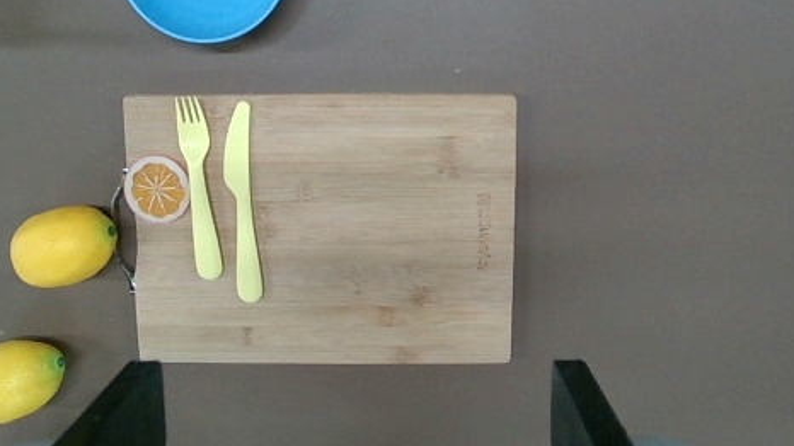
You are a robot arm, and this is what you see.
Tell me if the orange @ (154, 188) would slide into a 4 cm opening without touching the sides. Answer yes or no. No.
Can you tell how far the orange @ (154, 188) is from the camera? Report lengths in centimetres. 55.6
